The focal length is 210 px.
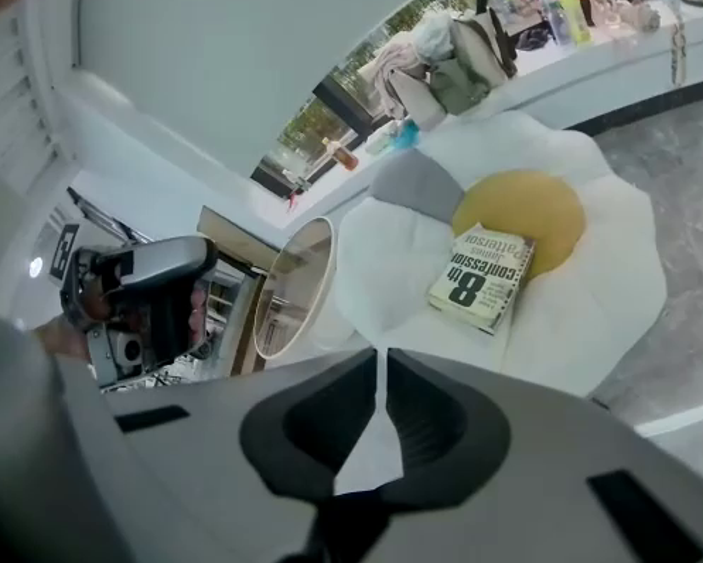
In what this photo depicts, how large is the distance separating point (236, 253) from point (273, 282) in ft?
4.699

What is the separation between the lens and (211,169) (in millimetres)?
1302

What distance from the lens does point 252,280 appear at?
8.301ft

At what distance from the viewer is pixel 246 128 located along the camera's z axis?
1.004 m

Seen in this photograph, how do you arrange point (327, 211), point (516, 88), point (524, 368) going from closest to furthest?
point (524, 368), point (516, 88), point (327, 211)

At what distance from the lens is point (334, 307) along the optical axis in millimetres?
650

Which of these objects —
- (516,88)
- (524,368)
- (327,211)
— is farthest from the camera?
(327,211)

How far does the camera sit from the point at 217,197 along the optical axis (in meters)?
1.411

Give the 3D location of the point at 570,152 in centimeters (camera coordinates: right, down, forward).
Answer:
(58.9, -33.5, 32.9)

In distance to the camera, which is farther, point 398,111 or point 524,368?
point 398,111

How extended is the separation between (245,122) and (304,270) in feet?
3.010

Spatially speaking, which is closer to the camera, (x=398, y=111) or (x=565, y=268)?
(x=565, y=268)

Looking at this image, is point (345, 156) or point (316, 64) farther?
point (345, 156)

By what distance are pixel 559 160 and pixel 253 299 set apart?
8.601 ft

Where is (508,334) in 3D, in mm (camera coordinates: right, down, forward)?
(316, 120, 369)

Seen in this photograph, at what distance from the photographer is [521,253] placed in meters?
0.386

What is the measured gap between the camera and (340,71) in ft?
2.554

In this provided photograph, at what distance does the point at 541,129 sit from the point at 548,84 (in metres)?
0.198

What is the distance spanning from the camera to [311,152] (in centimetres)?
144.6

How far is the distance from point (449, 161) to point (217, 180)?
1543 millimetres

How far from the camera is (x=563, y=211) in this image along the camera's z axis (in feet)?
1.118

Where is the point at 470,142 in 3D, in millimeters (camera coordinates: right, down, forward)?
(384, -454, 540)

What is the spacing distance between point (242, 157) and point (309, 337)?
127.4 centimetres
